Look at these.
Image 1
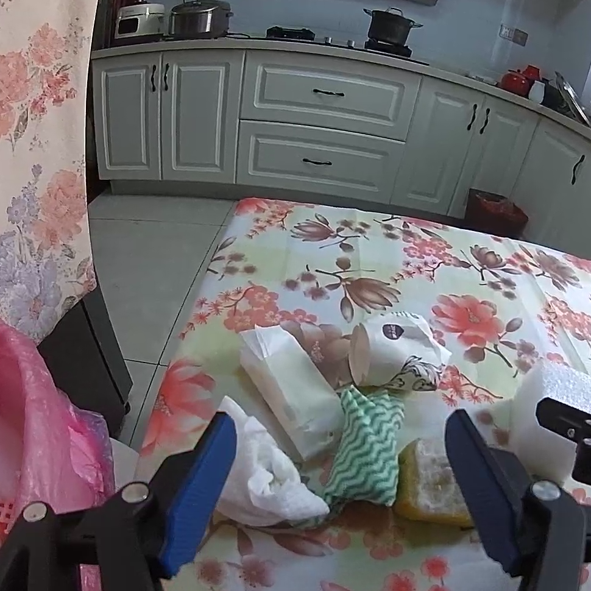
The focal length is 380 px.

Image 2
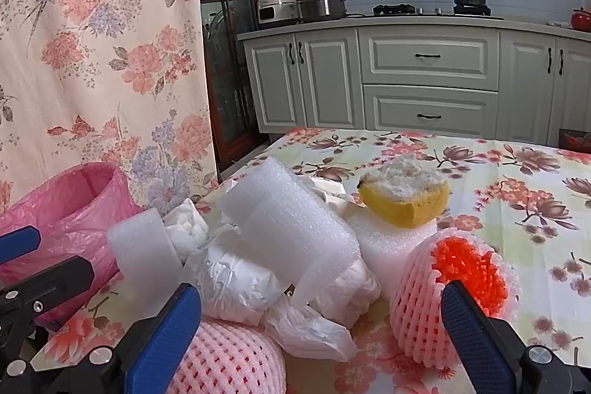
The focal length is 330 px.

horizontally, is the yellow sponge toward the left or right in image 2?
right

